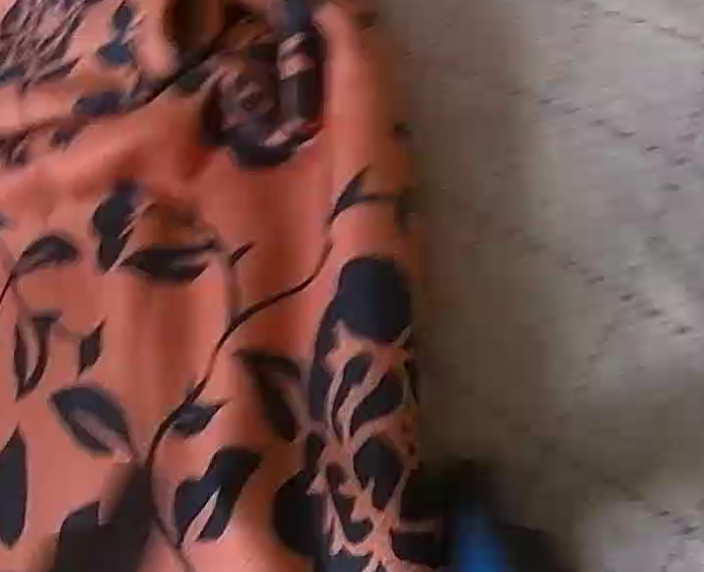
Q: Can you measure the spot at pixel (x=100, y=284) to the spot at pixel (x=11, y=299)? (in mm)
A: 38 millimetres.
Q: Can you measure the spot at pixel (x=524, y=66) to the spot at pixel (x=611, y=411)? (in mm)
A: 73 millimetres.
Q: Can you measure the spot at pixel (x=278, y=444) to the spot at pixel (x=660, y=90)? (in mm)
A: 104 millimetres.
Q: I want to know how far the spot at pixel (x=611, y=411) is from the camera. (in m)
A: 0.097 metres.
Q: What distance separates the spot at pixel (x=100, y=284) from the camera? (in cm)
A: 14.6 centimetres.
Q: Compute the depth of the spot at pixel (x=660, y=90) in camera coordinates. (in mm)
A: 110 millimetres.
